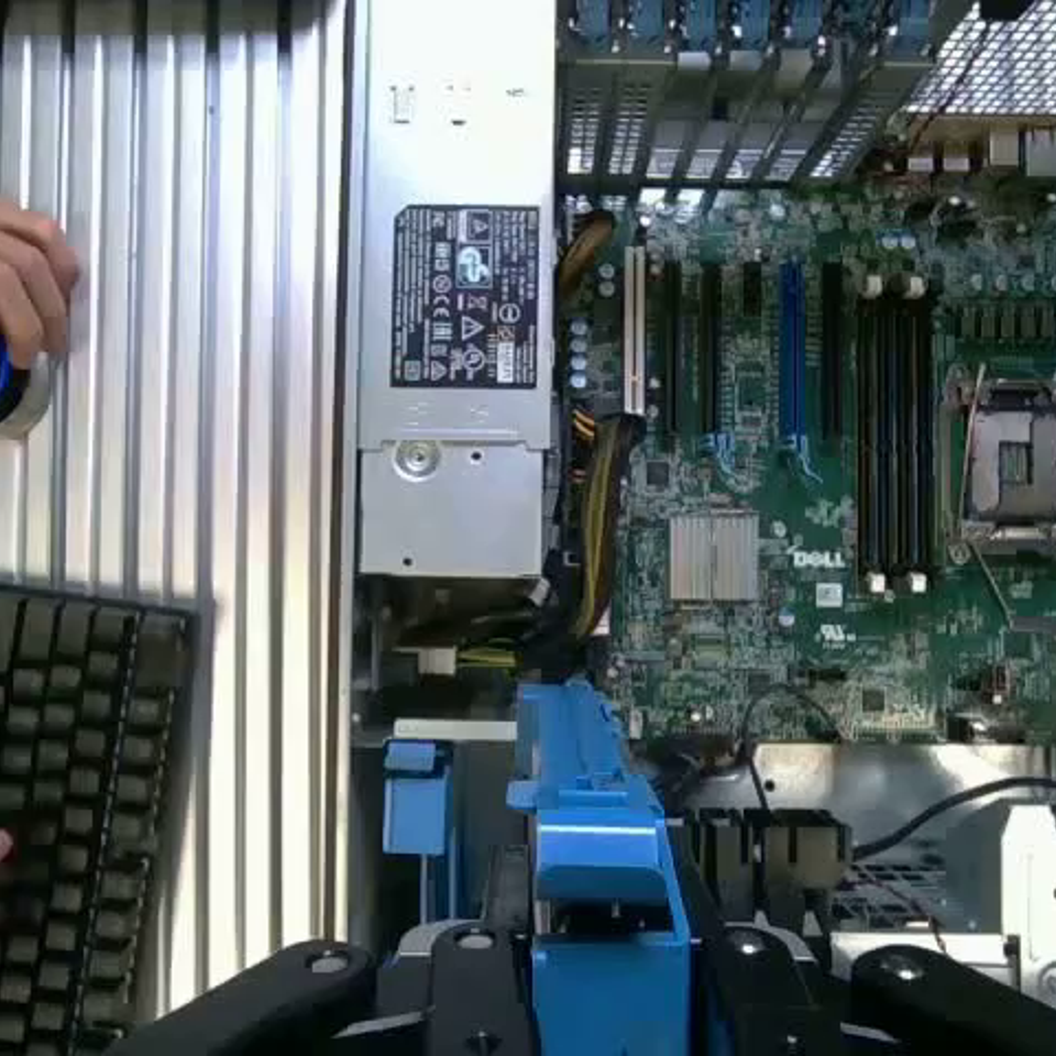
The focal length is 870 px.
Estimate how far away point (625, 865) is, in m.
0.104
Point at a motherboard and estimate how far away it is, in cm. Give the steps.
Pixel: (903, 526)
Endpoints: (875, 180), (884, 739)
Apparent size = √((884 − 875)² + (739 − 180)²) = 559 px
Physical size ≈ 28.5 cm
Depth = focal length × physical size ÷ apparent size = 870 × 28.5 ÷ 559 = 44.4 cm
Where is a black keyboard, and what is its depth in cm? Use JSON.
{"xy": [62, 691], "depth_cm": 42.3}
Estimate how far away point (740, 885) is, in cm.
35.6
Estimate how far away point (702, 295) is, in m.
0.433
